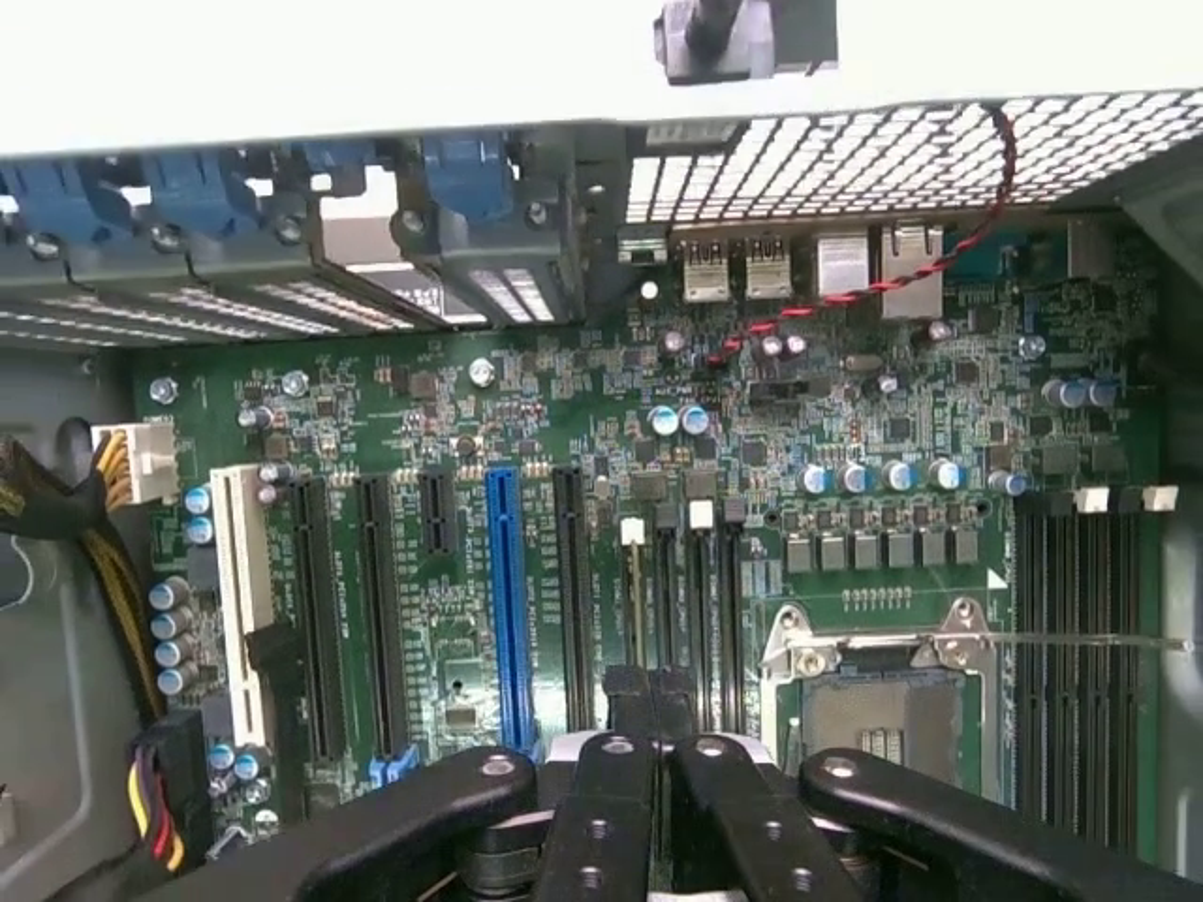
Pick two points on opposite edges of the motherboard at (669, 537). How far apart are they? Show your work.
Physical size ≈ 31.9 cm
Endpoints: (154, 531), (1154, 543)
Size in the image = √((1154 - 154)² + (543 - 531)²) = 1000 px
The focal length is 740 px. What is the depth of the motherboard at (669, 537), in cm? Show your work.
Distance = focal length × physical size / size in the image = 740 × 31.9 / 1000 = 23.6 cm
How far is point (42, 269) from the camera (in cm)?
12.1
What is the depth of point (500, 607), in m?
0.230
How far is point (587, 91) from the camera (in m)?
0.078
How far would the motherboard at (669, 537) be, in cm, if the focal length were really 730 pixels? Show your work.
Distance = focal length × physical size / size in the image = 730 × 31.9 / 1000 = 23.3 cm
